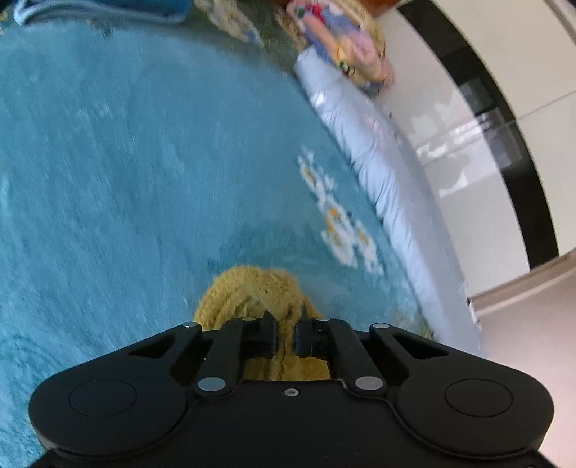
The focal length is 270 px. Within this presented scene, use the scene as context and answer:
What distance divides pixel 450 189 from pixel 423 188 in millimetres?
704

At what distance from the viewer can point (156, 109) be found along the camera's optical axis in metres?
0.18

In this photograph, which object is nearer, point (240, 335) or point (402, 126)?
point (240, 335)

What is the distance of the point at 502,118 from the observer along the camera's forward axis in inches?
46.61

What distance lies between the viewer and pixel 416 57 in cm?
130.5

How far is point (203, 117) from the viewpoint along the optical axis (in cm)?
23.0

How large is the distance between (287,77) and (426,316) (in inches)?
22.72

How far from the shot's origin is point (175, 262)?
0.509ft

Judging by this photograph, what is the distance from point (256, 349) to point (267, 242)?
142 millimetres

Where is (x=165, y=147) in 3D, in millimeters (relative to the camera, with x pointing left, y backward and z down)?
(98, -181, -71)

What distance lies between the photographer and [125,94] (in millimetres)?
161

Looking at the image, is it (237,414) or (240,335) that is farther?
(240,335)

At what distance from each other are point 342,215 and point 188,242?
0.878 feet

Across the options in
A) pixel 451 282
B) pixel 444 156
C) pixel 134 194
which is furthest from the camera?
pixel 444 156

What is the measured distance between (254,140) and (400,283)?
36.7 cm

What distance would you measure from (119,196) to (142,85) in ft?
0.39

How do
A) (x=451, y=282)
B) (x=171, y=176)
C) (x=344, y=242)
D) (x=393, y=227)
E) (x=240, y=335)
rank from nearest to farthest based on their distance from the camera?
(x=240, y=335), (x=171, y=176), (x=344, y=242), (x=393, y=227), (x=451, y=282)

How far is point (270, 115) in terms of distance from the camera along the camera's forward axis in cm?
34.6

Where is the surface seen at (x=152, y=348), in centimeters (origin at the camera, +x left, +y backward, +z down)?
(4.7, -7.5, 3.6)

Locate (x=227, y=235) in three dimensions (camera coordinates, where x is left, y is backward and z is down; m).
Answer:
(0.050, -0.201, -0.004)

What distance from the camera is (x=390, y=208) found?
49.0cm

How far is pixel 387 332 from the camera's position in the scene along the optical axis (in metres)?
0.09

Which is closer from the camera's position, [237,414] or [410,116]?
[237,414]
